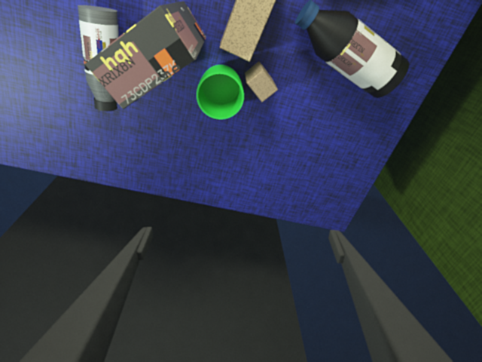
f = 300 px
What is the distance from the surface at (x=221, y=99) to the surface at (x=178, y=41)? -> 18.6 cm.
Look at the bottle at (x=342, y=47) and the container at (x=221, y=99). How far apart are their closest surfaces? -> 9.7 cm.
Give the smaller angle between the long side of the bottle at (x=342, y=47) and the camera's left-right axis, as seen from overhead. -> 32°.
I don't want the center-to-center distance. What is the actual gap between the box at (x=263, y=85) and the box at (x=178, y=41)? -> 7.1 cm.
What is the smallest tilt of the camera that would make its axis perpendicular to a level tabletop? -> 32°.
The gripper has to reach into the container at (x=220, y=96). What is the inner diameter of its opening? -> 5.8 cm.
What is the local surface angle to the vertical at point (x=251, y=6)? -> 90°.
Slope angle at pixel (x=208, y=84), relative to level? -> 0°.
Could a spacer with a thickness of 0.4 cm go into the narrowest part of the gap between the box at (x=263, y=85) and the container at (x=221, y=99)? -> Yes.
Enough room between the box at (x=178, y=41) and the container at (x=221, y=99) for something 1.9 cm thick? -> Yes.
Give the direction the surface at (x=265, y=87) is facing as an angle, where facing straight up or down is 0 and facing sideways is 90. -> 0°.
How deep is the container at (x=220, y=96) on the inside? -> 5.1 cm.
